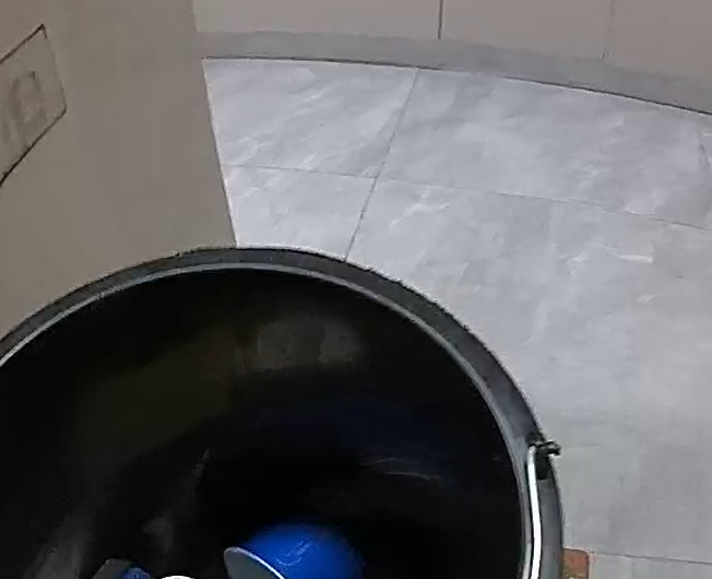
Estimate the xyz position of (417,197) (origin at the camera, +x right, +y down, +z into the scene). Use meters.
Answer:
(0.125, -0.191, 1.377)

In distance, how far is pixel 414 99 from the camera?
165.5 cm

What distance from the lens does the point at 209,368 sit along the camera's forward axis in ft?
1.03

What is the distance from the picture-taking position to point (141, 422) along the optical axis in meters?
0.32

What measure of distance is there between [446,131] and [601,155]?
36.8 centimetres

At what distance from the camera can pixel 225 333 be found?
30.3 cm

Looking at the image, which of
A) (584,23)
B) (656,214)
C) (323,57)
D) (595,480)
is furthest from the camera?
(323,57)

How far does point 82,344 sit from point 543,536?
8.21 inches

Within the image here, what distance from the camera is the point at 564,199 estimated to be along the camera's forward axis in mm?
1358

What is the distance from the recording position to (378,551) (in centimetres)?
37.3

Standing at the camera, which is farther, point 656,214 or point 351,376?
point 656,214

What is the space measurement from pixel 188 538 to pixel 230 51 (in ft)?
5.71

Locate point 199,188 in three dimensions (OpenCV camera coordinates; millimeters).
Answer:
(-176, -115, 735)

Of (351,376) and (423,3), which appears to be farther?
(423,3)

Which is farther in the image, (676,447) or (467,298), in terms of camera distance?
(467,298)

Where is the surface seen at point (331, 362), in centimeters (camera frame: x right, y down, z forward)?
(-1.1, 3.2, 29.8)

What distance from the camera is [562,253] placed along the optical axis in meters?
1.24

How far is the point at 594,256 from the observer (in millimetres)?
1234

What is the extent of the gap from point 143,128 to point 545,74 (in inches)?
53.89

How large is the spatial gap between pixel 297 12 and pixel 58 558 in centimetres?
169.9

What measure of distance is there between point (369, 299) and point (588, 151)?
1.37m

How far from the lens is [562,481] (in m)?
0.91

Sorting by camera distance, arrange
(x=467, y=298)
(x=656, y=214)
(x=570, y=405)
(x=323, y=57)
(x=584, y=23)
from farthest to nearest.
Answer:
(x=323, y=57), (x=584, y=23), (x=656, y=214), (x=467, y=298), (x=570, y=405)
